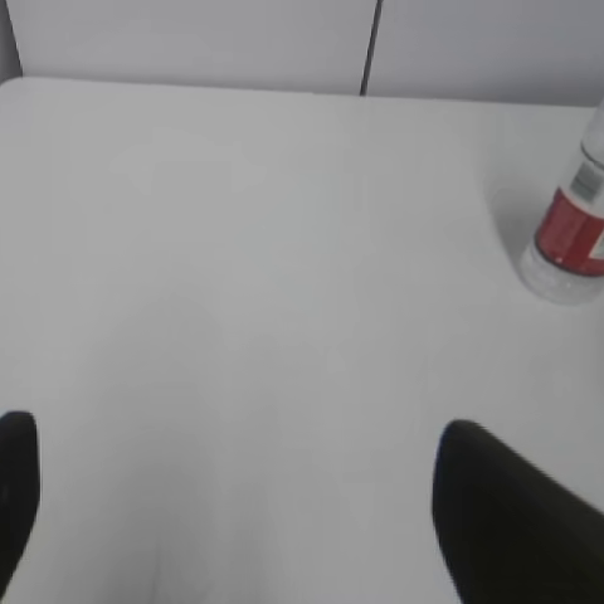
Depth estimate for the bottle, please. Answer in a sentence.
It's 416mm away.

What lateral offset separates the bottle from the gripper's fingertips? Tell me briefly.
Should be 229mm to the right.

